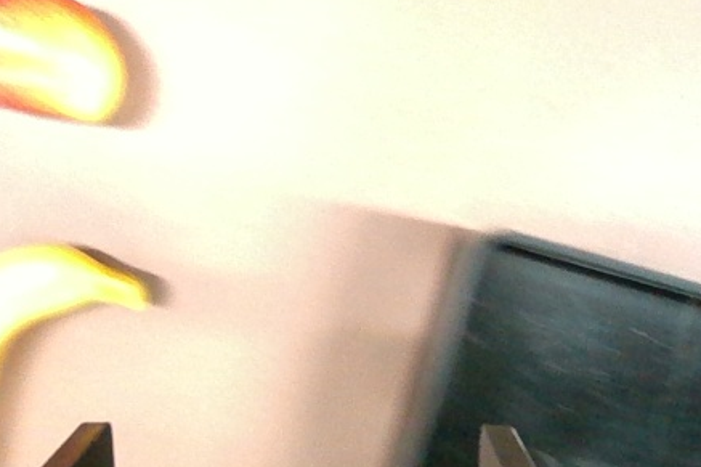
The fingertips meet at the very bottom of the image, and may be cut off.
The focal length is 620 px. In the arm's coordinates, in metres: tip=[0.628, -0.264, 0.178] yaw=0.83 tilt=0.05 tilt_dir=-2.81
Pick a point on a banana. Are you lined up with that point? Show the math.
Banana: at (26, 284)
Going straight down, the gripper lands at: (332, 314)
Offset right in the picture ≈ -0.159 m
Offset up in the picture ≈ 0.024 m
Picture right, in the arm's axes = (cos(yaw), sin(yaw)) = (cos(0.83), sin(0.83)) = (0.675, 0.738)
Picture up, in the arm's axes = (-sin(yaw), cos(yaw)) = (-0.738, 0.675)
Move = offset right × picture right + offset up × picture up = -0.159 × (0.675, 0.738) + 0.024 × (-0.738, 0.675) = (-0.125, -0.101) m
New position = tip + move = (0.628, -0.264) + (-0.125, -0.101) = (0.503, -0.365) m
Length of the move = √((-0.125)² + (-0.101)²) = 0.161 m
Lined up (within 0.02 m)? 0.161 ≥ 0.02, so no
